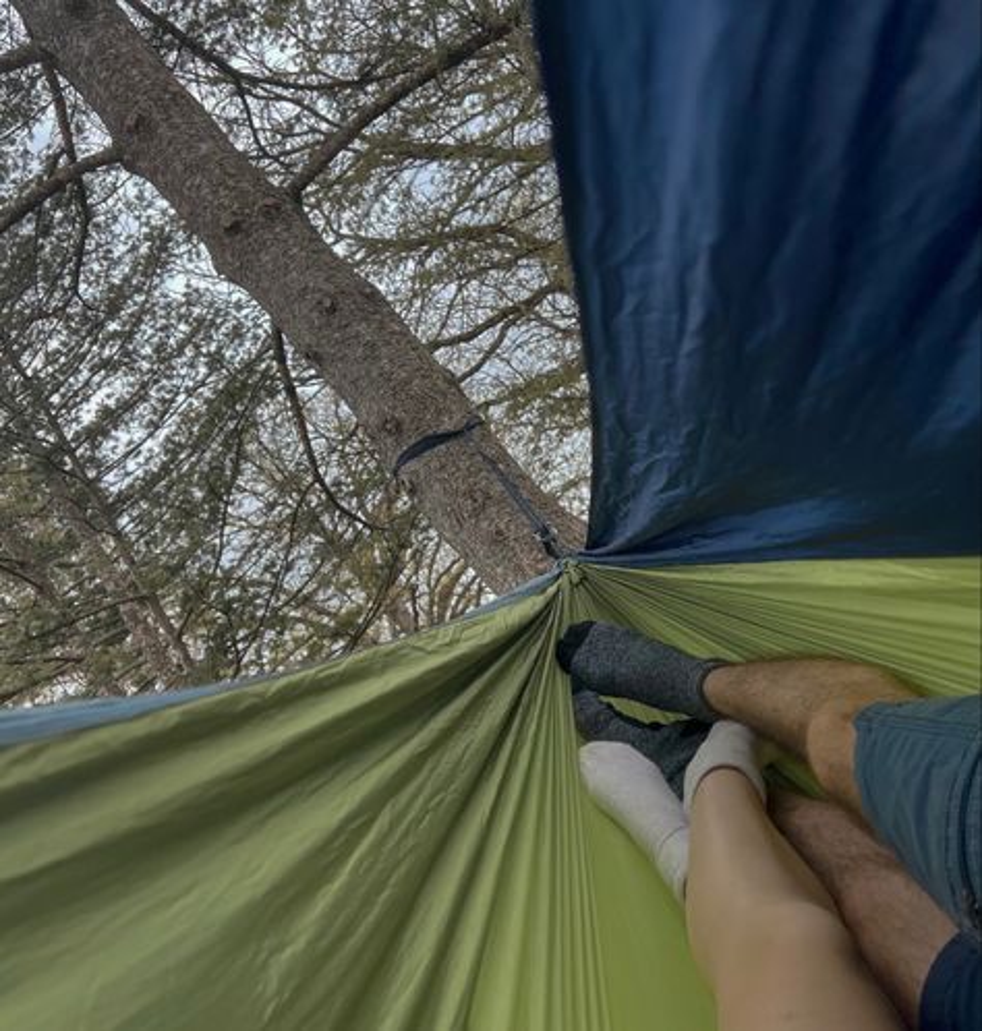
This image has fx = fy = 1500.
Taking point (593, 831) as the reference, how far behind it is the tree branch at (307, 433) in depth?
A. 2.29 m
B. 3.90 m
-> A.
Can you measure point (653, 810) to the tree branch at (307, 433)?
A. 2.52 m
B. 1.45 m
C. 4.41 m
-> A.
The sock at (637, 669) vs point (898, 67): how much deeper into the scene is the first?
A. 1.11 m
B. 0.35 m
C. 0.19 m
D. 0.62 m
-> D.
How far is point (904, 597) located from the sock at (637, 669)?
A. 0.80 m
B. 0.10 m
C. 0.20 m
D. 0.40 m
-> D.
For this image, is the white sock at (639, 806) less than 3.1 m away from the camera?
A. No
B. Yes
-> B.
Depth estimate for point (653, 810), please.
A. 3.66 m
B. 2.00 m
-> B.
Given 4 m, is point (904, 597) nearer the camera than that?
A. No
B. Yes
-> B.
I'm wondering how far the white sock at (639, 806) is from point (898, 67).
A. 1.84 m
B. 1.00 m
-> B.
